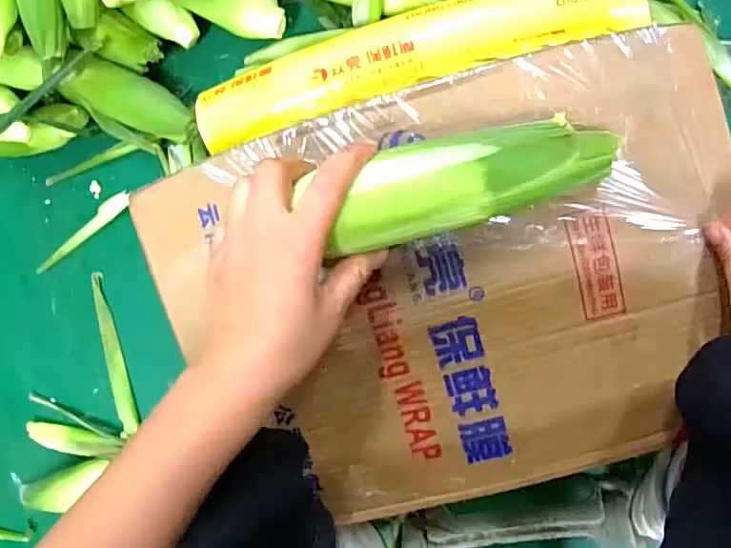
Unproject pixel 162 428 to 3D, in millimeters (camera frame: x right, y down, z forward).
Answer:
(-112, 82, 300)

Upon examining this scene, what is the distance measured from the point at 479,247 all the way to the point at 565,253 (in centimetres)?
5.8

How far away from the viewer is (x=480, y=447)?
0.41 metres

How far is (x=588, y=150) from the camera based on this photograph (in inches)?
13.23

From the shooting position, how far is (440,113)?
0.38 m

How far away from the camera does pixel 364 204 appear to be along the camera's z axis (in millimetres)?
334

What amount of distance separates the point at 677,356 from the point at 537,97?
207mm

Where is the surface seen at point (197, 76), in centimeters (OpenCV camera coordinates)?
(-18.7, -22.3, 61.1)

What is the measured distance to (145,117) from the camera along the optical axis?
590mm

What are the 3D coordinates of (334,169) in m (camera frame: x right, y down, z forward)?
(-0.018, -0.059, 0.326)

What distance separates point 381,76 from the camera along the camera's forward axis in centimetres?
48.4

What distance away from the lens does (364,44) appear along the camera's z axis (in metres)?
0.49

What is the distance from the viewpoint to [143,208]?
1.393 feet

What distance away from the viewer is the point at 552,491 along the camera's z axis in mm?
603
